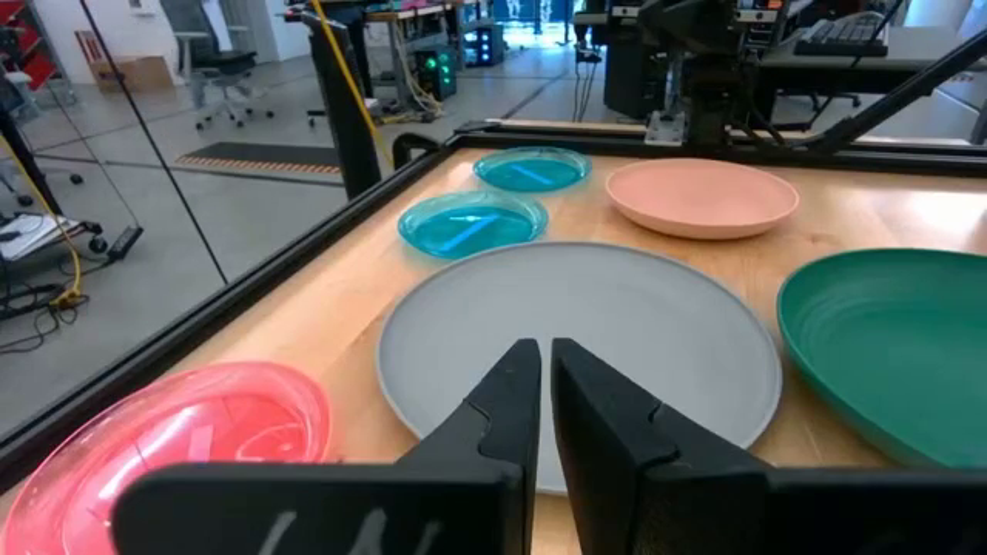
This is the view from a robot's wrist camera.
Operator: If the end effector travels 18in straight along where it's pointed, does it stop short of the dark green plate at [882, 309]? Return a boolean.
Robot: false
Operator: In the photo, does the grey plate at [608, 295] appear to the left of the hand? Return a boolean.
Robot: false
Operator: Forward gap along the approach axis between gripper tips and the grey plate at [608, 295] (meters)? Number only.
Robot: 0.279
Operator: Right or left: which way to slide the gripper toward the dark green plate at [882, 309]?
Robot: right
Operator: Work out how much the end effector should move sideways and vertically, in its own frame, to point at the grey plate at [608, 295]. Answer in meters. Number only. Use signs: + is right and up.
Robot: 0.078, -0.092
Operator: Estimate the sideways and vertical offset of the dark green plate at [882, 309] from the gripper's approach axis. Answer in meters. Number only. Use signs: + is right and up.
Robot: 0.284, -0.093
